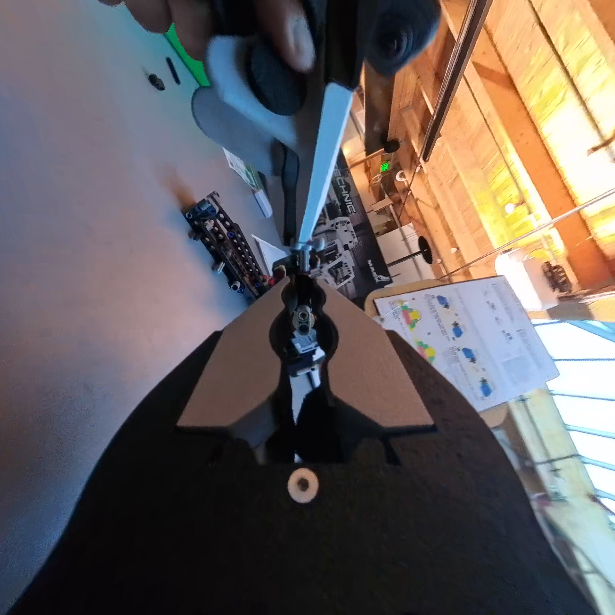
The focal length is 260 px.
The camera sees point column 124, row 391 at a depth of 11.5 centimetres.
In camera coordinates, point column 551, row 98 has a depth of 274.1 centimetres.
Point column 61, row 389 is at a depth of 9.3 centimetres.
The camera is separated from point column 593, row 539 by 451.6 centimetres.
Between point column 89, row 193 and point column 121, row 68, the one closer to the camera is point column 89, row 193.
The vector from point column 121, row 68 to point column 61, row 389 has a length of 26.3 centimetres.
